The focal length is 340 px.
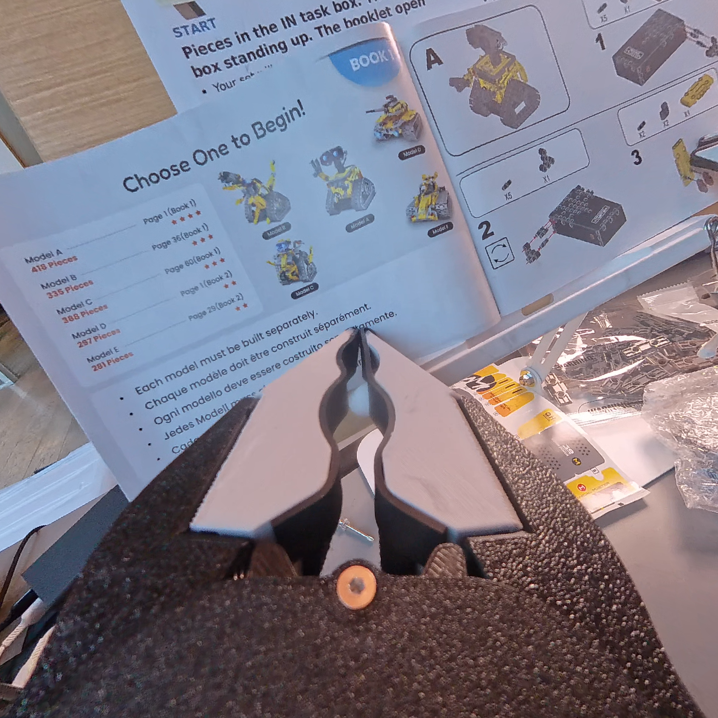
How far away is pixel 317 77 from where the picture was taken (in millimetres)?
136

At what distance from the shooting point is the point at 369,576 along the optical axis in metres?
0.052

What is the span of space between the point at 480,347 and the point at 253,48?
0.147 meters

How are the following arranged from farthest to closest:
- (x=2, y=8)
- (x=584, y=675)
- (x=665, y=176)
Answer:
(x=665, y=176) → (x=2, y=8) → (x=584, y=675)

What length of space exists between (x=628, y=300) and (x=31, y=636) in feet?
2.154

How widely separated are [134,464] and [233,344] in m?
0.059

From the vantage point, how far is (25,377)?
10.127ft

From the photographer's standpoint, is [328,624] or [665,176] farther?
[665,176]

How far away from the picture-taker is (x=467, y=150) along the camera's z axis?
0.152m

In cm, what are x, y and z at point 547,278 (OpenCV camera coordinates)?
(9.1, -3.8, 16.4)

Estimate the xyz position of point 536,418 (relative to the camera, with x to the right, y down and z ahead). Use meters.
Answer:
(0.156, 0.052, 0.294)

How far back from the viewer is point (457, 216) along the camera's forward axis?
0.150 metres

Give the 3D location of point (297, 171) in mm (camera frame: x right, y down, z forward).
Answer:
(-24, -73, 137)

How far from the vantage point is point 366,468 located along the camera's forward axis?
318 mm

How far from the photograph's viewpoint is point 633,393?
0.947ft

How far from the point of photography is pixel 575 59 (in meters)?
0.166

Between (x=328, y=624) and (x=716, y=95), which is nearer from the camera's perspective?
(x=328, y=624)

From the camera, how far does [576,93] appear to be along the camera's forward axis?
0.166 m

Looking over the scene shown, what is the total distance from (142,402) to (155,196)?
0.249 feet

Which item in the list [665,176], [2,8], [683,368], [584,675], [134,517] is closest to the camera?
[584,675]

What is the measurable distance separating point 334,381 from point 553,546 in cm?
6.6

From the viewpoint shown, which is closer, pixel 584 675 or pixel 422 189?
pixel 584 675
